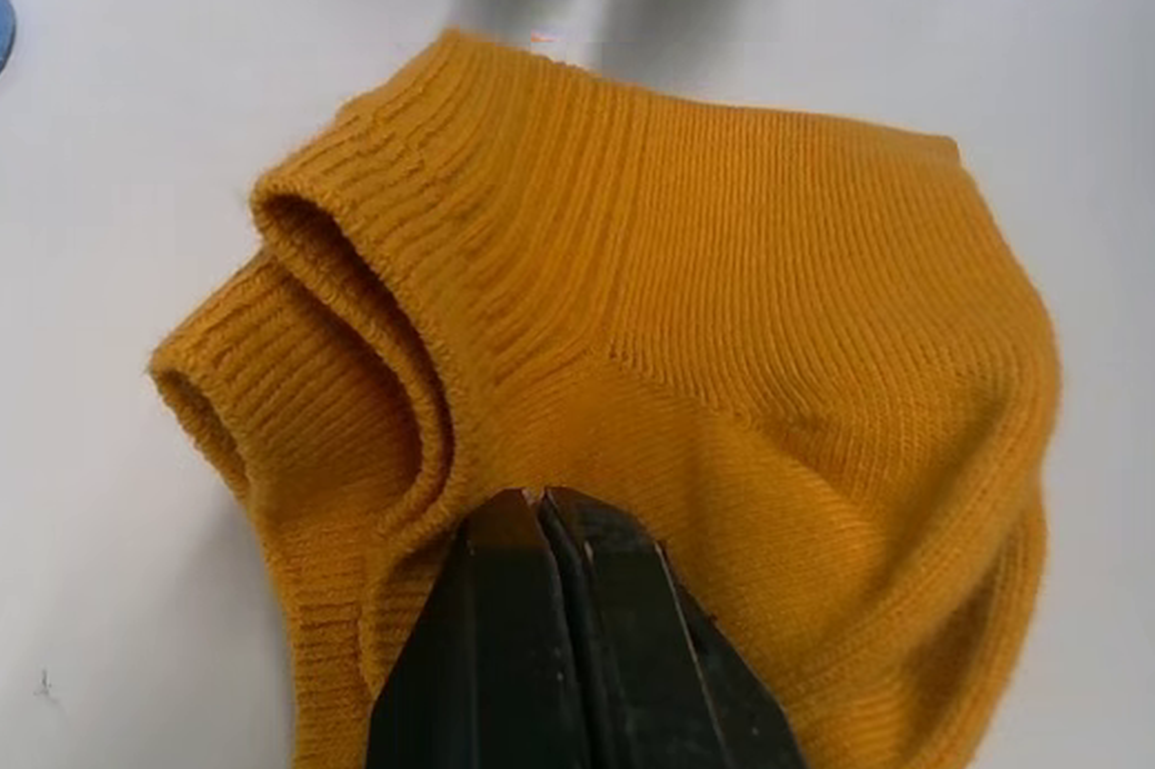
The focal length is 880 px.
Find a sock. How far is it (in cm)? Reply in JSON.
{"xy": [754, 327], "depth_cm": 10.6}
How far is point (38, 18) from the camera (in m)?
0.165
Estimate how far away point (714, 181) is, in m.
0.122
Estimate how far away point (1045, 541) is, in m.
0.093
